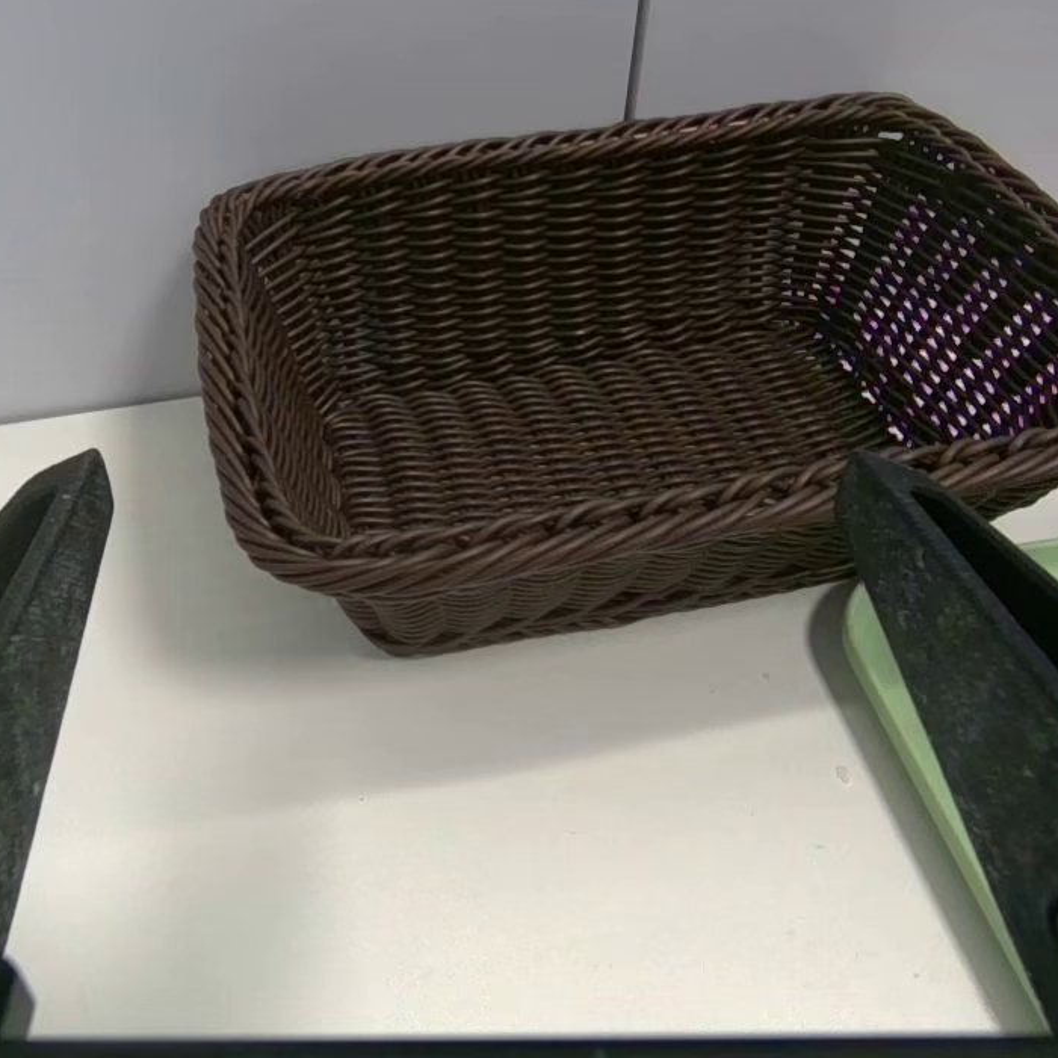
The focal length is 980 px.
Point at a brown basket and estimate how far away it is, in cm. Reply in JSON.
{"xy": [566, 342], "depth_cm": 43.3}
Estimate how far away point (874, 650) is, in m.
0.332
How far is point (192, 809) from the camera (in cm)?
31.9
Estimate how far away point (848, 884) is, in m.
0.290
